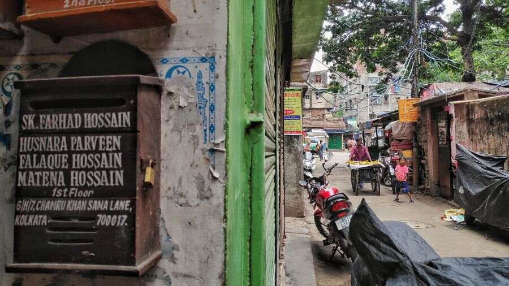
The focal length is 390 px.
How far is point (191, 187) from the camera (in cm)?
188.4
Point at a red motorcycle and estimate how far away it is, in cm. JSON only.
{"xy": [331, 212], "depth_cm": 446.2}
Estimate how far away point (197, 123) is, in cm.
188.3
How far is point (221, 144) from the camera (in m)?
1.867
